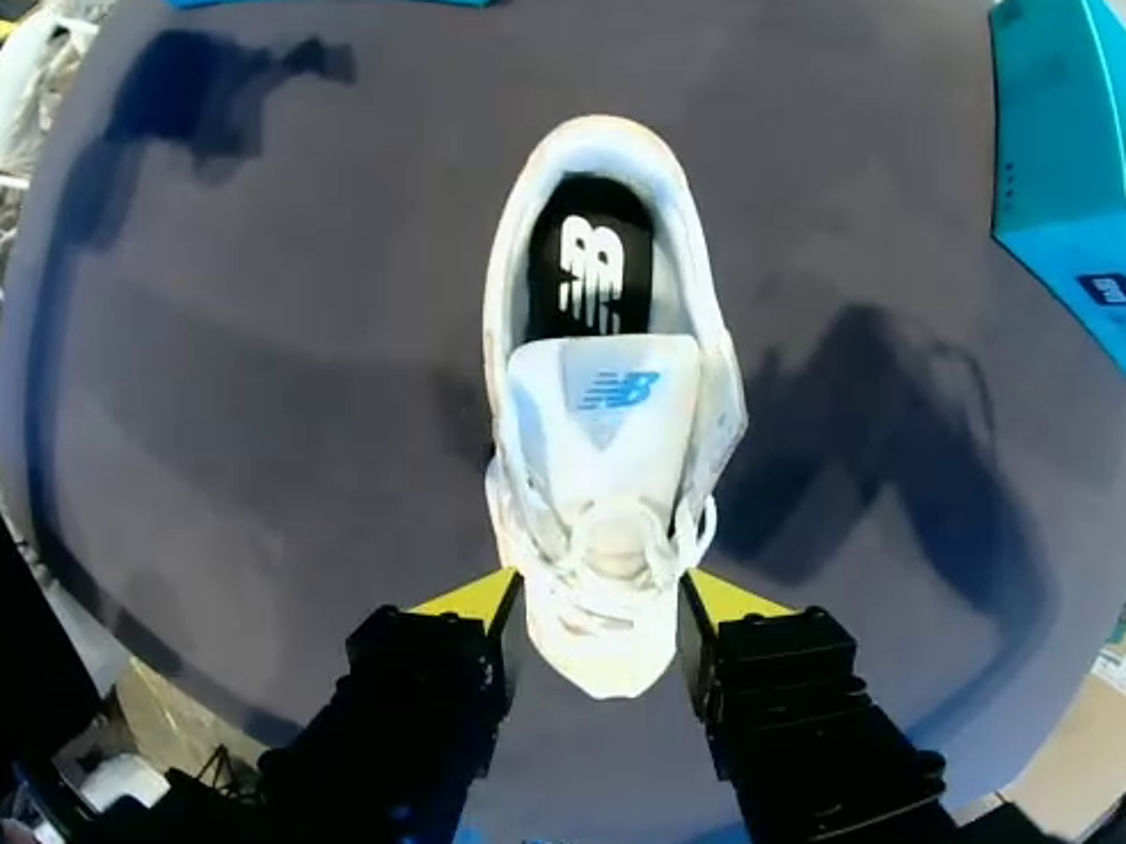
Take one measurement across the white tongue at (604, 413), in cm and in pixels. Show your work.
True size ≈ 8.2 cm
Edge pixels: (604, 337), (604, 554)
Apparent size = 554 − 337 = 217 px
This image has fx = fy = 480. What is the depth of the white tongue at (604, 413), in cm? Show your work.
Distance = focal length × true size ÷ apparent size = 480 × 8.2 ÷ 217 = 18.1 cm
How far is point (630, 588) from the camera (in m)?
0.18
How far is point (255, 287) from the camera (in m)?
0.24
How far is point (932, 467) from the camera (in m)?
0.29
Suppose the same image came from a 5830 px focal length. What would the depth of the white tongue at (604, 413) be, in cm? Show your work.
Distance = focal length × true size ÷ apparent size = 5830 × 8.2 ÷ 217 = 220.3 cm
